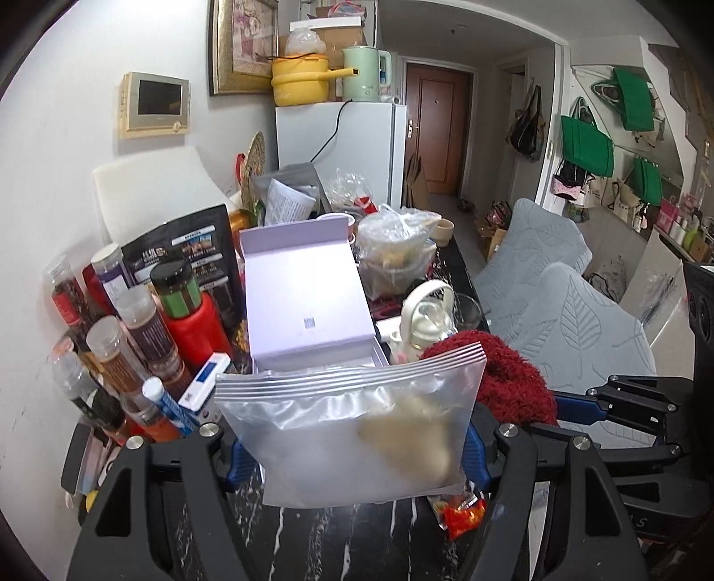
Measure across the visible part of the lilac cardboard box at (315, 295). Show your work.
True span ≈ 22.2 cm
Endpoints: (246, 301), (363, 291)
Span in the image = sqrt((363 - 246)^2 + (301 - 291)^2) = 117 px
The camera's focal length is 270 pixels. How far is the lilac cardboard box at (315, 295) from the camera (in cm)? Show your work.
Distance = focal length * true span / span in the image = 270 * 22.2 / 117 = 51.2 cm
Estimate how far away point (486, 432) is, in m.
0.075
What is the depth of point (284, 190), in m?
0.609
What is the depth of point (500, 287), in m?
0.867
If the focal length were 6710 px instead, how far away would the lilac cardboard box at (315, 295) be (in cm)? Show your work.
Distance = focal length * true span / span in the image = 6710 * 22.2 / 117 = 1273.2 cm
